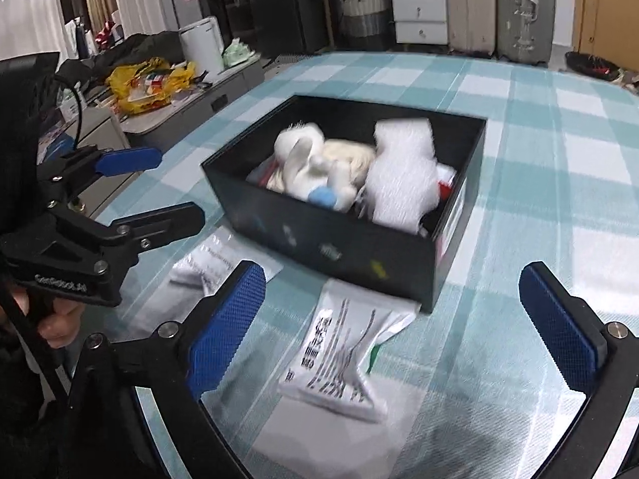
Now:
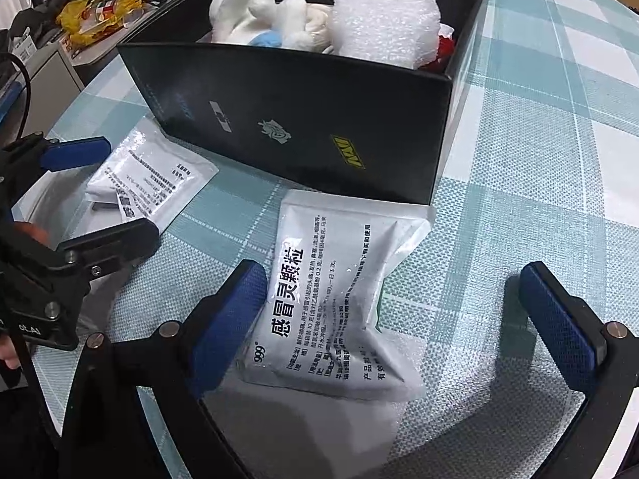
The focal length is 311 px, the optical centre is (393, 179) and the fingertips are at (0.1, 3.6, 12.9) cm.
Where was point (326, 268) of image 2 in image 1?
[344, 332]
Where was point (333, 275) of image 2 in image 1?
[348, 336]
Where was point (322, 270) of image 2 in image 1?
[341, 332]
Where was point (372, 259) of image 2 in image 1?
[372, 330]
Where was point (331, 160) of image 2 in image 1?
[367, 270]
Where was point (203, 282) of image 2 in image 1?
[261, 340]
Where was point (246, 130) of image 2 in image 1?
[307, 246]
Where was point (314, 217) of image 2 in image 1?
[342, 300]
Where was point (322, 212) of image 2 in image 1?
[348, 298]
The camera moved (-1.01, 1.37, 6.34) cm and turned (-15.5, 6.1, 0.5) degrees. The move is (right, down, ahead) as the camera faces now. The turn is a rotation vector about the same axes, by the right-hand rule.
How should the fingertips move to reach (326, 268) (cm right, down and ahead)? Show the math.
Match in image 1: (344, 332)
Lens distortion: too large to triangulate
Depth by eye ≈ 11.2 cm
Right of the camera ≈ -2.5 cm
Down from the camera ≈ 3.4 cm
Offset = (right, down, depth) - fingertips = (-2.5, 3.4, 11.2) - (0.1, 3.6, 12.9) = (-2.6, -0.2, -1.7) cm
Would the fingertips close on that exact spot? maybe
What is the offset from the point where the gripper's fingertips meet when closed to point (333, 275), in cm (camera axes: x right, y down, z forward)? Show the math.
Match in image 1: (348, 336)
Lens distortion: too large to triangulate
Depth by eye ≈ 11.1 cm
Right of the camera ≈ -2.2 cm
Down from the camera ≈ 3.6 cm
Offset = (right, down, depth) - fingertips = (-2.2, 3.6, 11.1) - (0.1, 3.6, 12.9) = (-2.3, 0.0, -1.8) cm
Would the fingertips close on that exact spot? maybe
